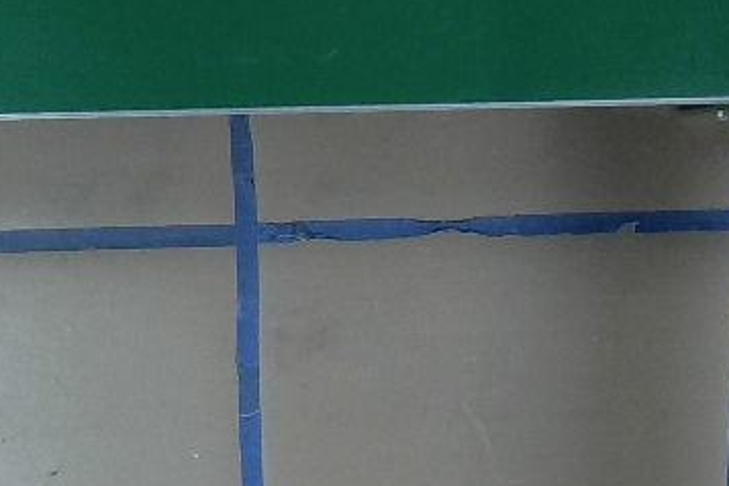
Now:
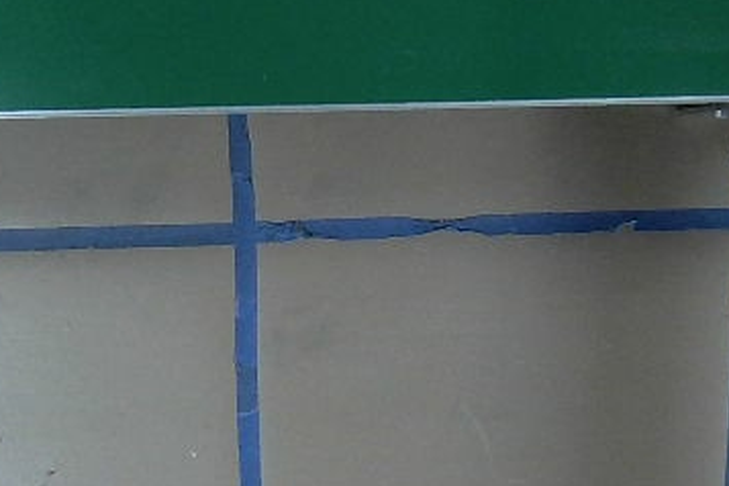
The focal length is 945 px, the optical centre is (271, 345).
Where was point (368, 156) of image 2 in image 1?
[370, 157]
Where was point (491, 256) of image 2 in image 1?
[492, 257]
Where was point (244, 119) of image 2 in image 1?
[246, 120]
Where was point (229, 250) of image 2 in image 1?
[231, 251]
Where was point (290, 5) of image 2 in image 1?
[293, 6]
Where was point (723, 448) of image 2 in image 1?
[725, 449]
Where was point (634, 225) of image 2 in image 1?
[635, 227]
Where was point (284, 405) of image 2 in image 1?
[286, 406]
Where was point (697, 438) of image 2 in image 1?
[698, 439]
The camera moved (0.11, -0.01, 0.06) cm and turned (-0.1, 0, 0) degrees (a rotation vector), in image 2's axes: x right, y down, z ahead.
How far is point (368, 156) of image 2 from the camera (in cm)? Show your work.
Same point in image 1: (370, 157)
Lens distortion: small
Corrected for the turn = (370, 157) rotated by (0.1, 0, 0) degrees = (370, 155)
Shift in x = 370 - 368 = 2 px, too small to triangulate
Depth: about 43.6 cm
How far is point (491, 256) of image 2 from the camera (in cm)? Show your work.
Same point in image 1: (492, 257)
Lens distortion: small
Corrected for the turn = (492, 257) rotated by (0.1, 0, 0) degrees = (492, 255)
Shift in x = 492 - 491 = 1 px, too small to triangulate
Depth: about 44.6 cm
